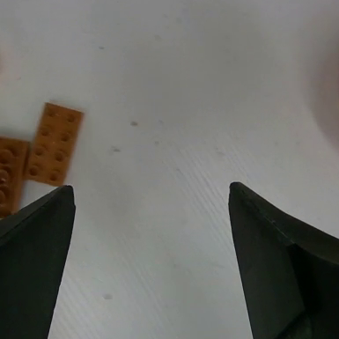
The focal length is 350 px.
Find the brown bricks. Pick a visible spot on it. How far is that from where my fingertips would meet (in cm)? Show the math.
Where the fingertips would meet: at (151, 191), depth ≈ 14.9 cm
Brown bricks: at (54, 143), depth ≈ 27.7 cm
Forward = object depth - fingertip depth = 27.7 - 14.9 = 12.8 cm
Right of the fingertips ≈ -8.1 cm
Down from the fingertips ≈ -2.2 cm
Distance = √(forward² + right² + down²) = √(12.8² + (-8.1)² + (-2.2)²) = 15.3 cm
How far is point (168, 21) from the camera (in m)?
0.303
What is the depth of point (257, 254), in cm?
10.4
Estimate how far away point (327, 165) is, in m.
0.310
